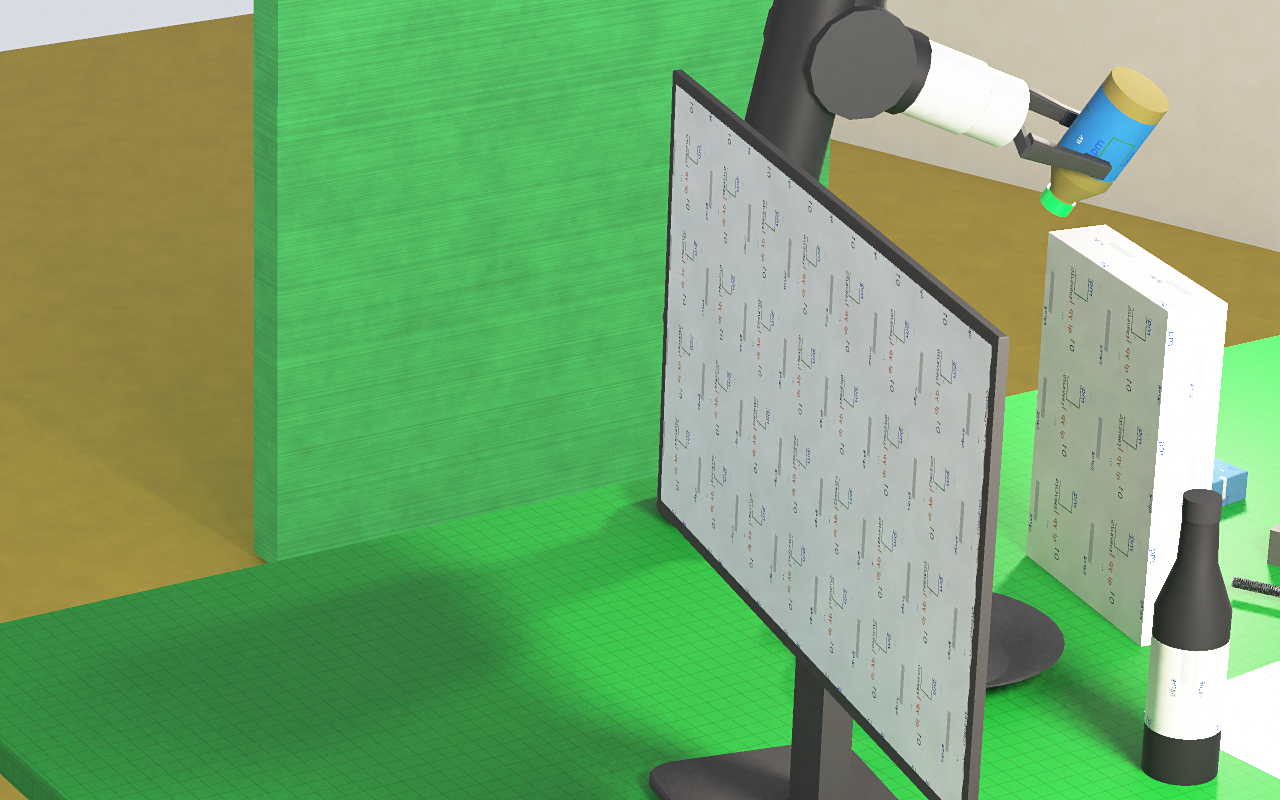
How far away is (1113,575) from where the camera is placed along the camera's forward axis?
3.635 m

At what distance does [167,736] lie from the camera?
339.8 cm

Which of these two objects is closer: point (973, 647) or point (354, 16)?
point (973, 647)

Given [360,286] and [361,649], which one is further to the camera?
[360,286]

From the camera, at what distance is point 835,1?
11.990 ft

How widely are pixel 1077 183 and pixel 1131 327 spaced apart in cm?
30.4

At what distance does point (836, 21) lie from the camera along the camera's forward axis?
3.653 meters

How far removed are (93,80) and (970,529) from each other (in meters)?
5.155

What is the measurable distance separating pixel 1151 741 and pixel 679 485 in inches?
16.53

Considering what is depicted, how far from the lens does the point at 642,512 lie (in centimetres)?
383.6

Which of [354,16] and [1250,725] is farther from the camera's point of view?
[354,16]

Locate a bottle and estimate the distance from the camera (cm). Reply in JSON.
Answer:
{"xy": [1106, 135], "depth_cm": 380.2}

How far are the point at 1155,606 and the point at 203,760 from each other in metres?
0.742

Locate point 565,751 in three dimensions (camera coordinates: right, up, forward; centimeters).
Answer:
(-5.8, -27.4, 339.6)

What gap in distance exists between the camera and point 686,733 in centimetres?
343.2

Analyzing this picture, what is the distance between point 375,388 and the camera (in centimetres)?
590.1

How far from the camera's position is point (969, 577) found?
293.0 centimetres

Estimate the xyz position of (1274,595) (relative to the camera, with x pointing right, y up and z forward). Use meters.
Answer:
(0.537, -0.166, 3.691)
